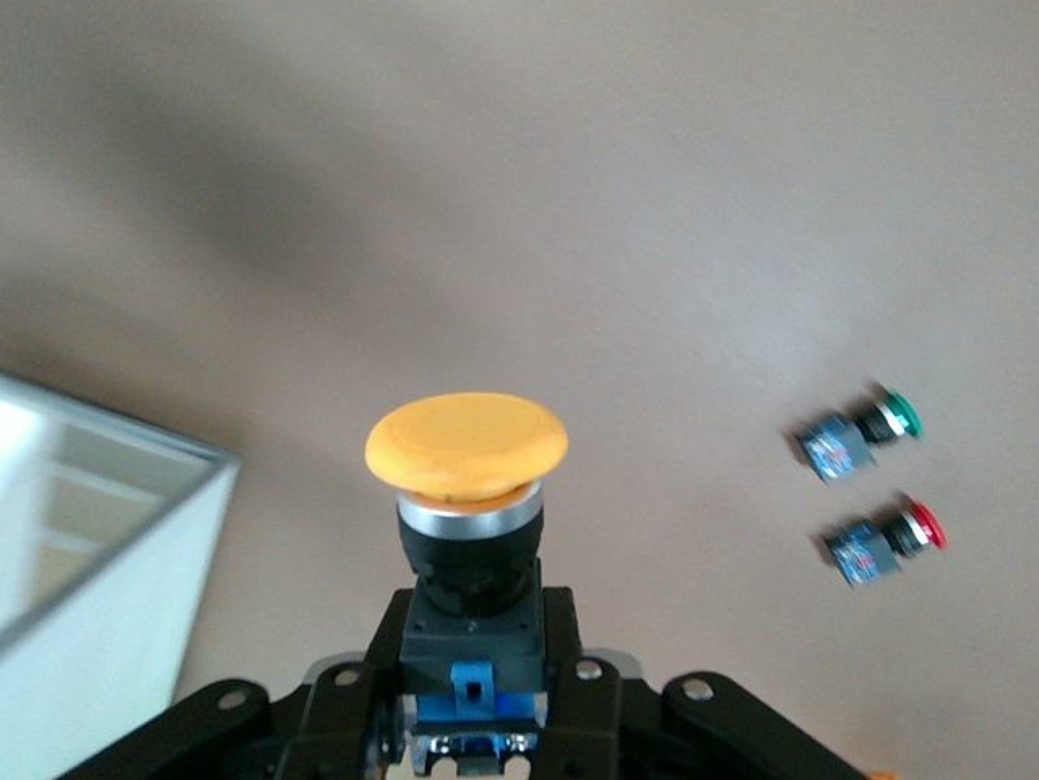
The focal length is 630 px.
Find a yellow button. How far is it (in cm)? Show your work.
Location: (460, 447)
Edges: (365, 455), (568, 439)
Size in the image = √((568 - 365)² + (455 - 439)²) = 204 px
Physical size ≈ 4.0 cm
Distance from the camera = focal length · physical size / size in the image = 630 · 4.0 / 204 = 12.4 cm
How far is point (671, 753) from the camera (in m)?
0.103
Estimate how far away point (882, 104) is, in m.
0.422
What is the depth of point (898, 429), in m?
0.454
